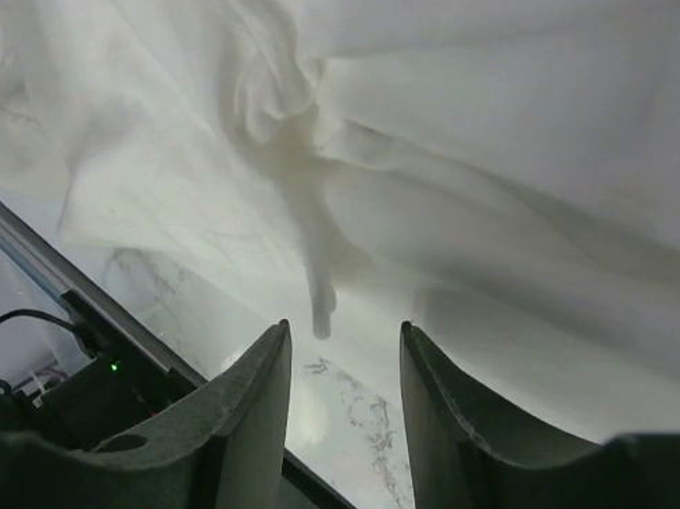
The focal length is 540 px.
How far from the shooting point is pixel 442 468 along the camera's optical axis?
83 mm

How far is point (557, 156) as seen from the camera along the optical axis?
0.096 m

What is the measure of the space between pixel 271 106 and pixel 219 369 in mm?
208

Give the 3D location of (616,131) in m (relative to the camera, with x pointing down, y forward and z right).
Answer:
(-0.020, 0.087, 0.045)

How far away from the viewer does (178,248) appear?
225 mm

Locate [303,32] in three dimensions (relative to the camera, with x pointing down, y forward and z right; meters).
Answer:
(-0.048, 0.119, -0.008)

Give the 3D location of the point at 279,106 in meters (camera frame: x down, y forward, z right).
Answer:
(-0.037, 0.135, -0.015)

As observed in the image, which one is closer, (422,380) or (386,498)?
(422,380)

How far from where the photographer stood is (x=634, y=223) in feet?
0.308

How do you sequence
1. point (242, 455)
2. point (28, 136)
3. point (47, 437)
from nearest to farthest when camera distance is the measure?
point (242, 455), point (28, 136), point (47, 437)

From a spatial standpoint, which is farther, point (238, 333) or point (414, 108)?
point (238, 333)

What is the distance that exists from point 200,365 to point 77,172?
5.76 inches

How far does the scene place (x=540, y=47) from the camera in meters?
0.089

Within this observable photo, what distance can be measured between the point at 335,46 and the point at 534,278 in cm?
6.5

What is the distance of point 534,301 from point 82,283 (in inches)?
15.42

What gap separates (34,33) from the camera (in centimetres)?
22.2

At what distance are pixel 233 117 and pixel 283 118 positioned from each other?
16mm

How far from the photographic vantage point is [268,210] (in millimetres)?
162

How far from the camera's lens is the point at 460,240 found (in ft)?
0.404

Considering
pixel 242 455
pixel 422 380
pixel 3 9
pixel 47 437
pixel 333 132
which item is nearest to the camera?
pixel 242 455

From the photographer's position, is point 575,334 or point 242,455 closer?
point 242,455

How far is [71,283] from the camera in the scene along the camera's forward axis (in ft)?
1.438

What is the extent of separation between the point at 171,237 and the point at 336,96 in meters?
0.119
